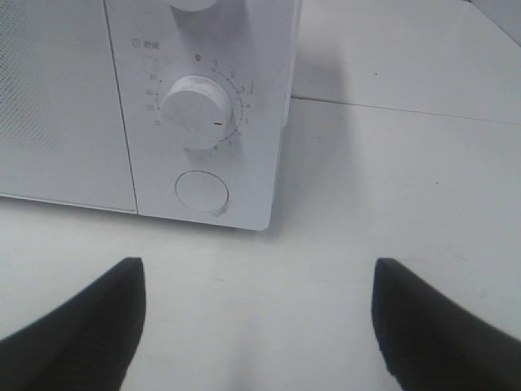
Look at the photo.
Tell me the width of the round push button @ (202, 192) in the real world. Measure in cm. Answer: 3.5 cm
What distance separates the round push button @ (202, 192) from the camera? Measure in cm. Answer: 26.7 cm
